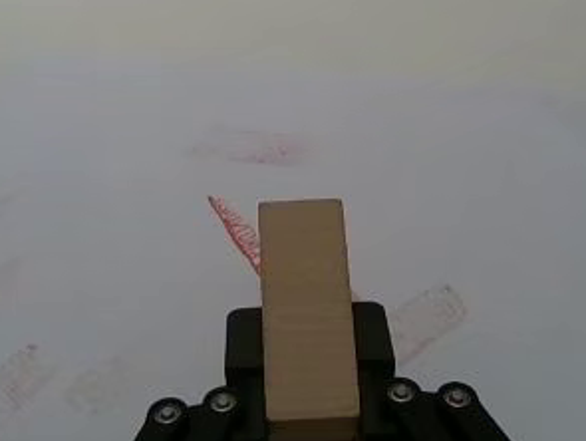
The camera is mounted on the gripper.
<question>From this vantage point, how far off is point (491, 70)? Tell me briefly.</question>
<answer>Somewhere near 26 cm.</answer>
<question>Depth of point (16, 36) from the viewer? Tell me briefly.</question>
<answer>Around 29 cm.</answer>
<question>Please report the distance between the lens and point (529, 414). Tell me briefly.</question>
<answer>Point (529, 414) sits about 19 cm away.</answer>
<question>How far is point (491, 70) to point (18, 18)? Tell me briefly.</question>
<answer>Roughly 18 cm in a straight line.</answer>
<question>Can you tell how far point (525, 225) is from the camera? Tell me briefly.</question>
<answer>About 22 cm.</answer>
<question>Point (402, 249) from point (336, 366), distance? Tell me briefly.</question>
<answer>About 7 cm apart.</answer>
<question>how far is it point (529, 414) to point (16, 36)
Tell me briefly.</question>
<answer>~23 cm</answer>
<question>Identify the one closer to the camera: point (402, 249) or point (18, 18). Tell me briefly.</question>
<answer>The closer one is point (402, 249).</answer>
